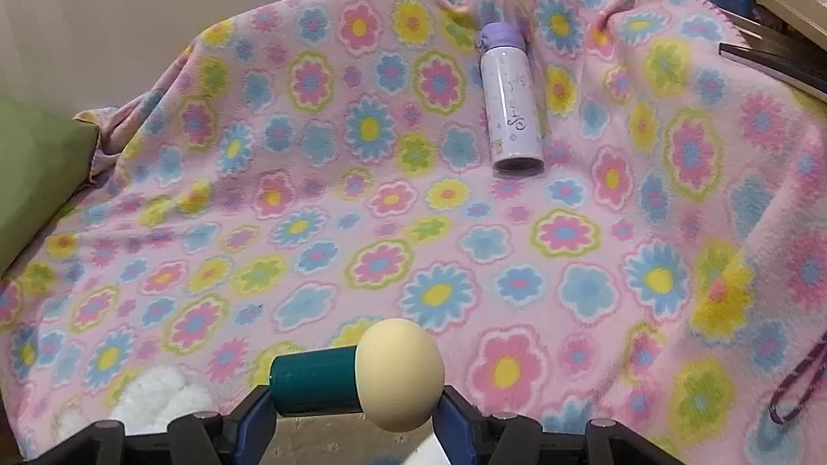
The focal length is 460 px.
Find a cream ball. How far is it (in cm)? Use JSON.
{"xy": [400, 373], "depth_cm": 12.4}
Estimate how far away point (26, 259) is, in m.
0.517
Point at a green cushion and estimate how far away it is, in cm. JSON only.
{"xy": [26, 159], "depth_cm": 52.9}
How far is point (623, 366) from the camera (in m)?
0.276
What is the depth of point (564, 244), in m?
0.377
